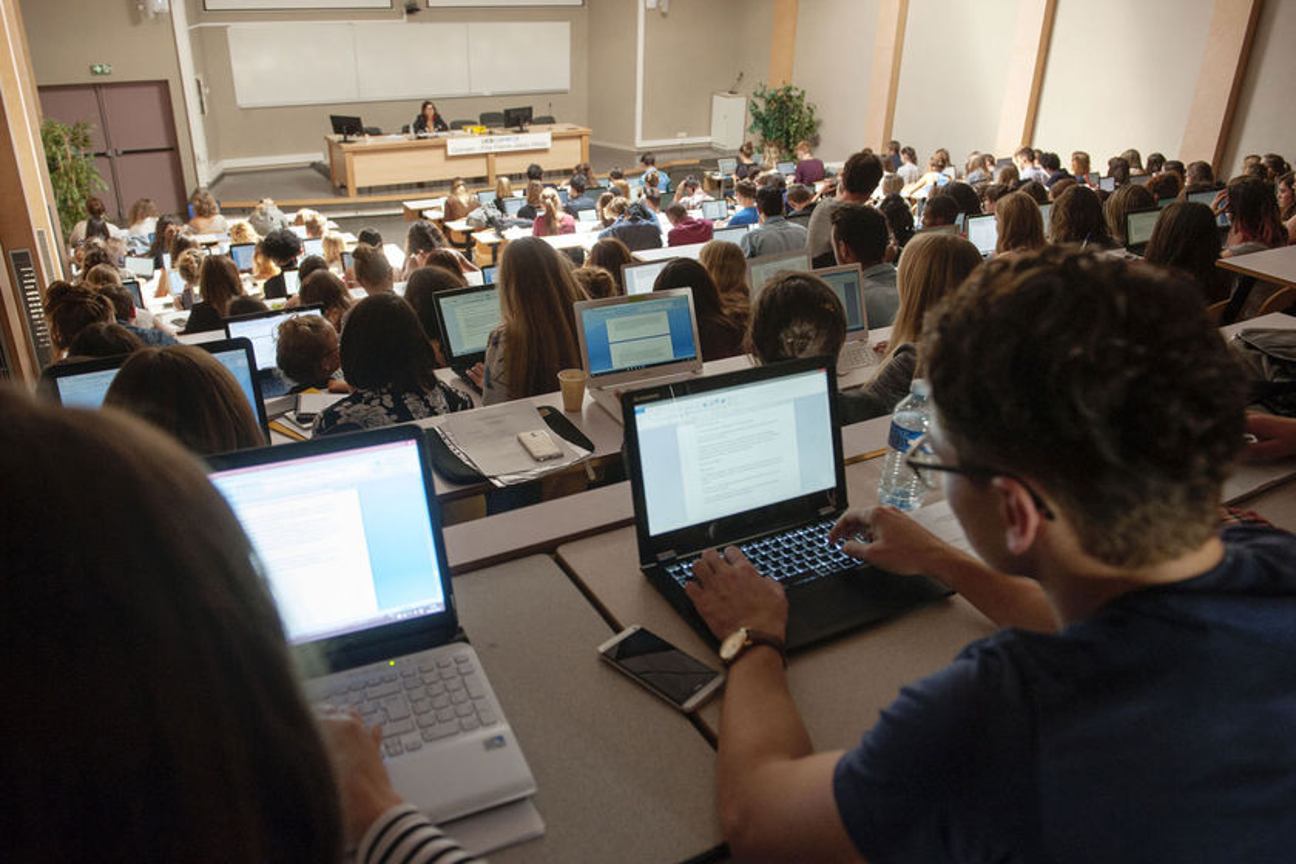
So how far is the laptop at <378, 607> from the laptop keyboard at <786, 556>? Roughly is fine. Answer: roughly 463 mm
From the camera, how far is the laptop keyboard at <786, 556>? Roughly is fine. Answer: roughly 1272 mm
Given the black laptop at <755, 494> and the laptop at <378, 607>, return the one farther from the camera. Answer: the black laptop
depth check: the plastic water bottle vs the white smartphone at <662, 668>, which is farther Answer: the plastic water bottle
